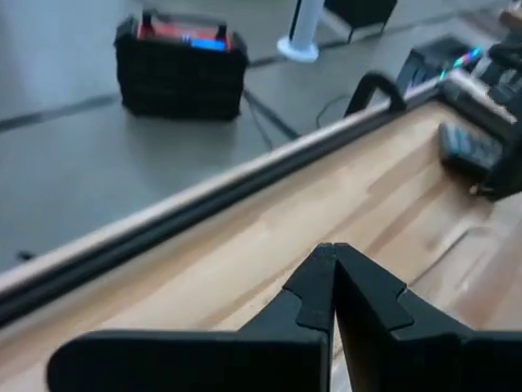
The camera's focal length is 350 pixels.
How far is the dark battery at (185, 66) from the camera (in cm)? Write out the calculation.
Actual size ≈ 55.9 cm
Opposite edges: (116, 60), (244, 72)
Size in pixels = √((244 − 116)² + (72 − 60)²) = 129 px
Distance from the camera = focal length × actual size ÷ size in pixels = 350 × 55.9 ÷ 129 = 151.7 cm
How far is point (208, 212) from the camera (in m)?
0.375
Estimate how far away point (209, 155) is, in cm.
176.2
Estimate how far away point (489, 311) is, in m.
0.393
